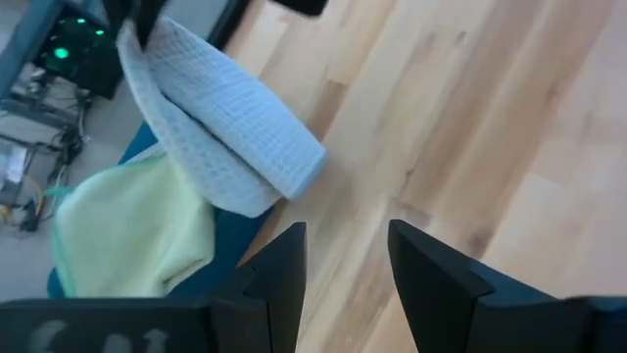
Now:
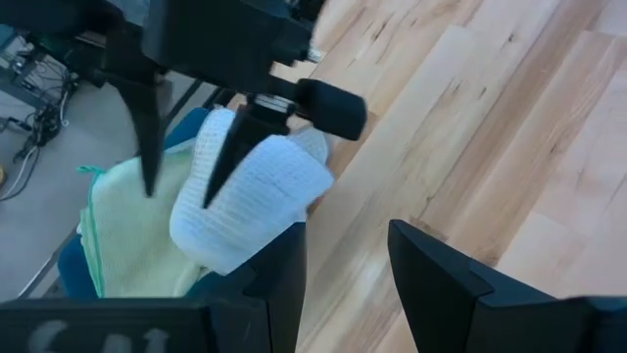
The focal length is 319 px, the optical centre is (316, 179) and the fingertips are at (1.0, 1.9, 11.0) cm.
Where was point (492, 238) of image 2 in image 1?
[482, 212]
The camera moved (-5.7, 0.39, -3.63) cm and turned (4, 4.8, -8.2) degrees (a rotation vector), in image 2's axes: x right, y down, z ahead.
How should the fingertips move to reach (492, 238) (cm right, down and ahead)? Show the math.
In image 1: (482, 212)
Lens distortion: small
Corrected for the turn = (482, 212) rotated by (-4, -4.8, 8.2) degrees = (444, 254)
Shift in x = 444 - 492 = -48 px
Pixels from centre = 444 - 316 = 128 px
Depth = (focal length * move right - pixels from centre * move ahead) / shift = (319 * (-5.7) - 128 * (-3.63)) / (-48) = (-1818.3 - (-464.64)) / (-48) = -1353.66 / (-48) = 28.2 cm
Right of the camera ≈ 15.7 cm
Down from the camera ≈ 5.3 cm
Offset = (right, down, depth) - fingertips = (15.7, 5.3, 28.2) - (1.0, 1.9, 11.0) = (14.7, 3.4, 17.2) cm
Is that point where the fingertips would close? no
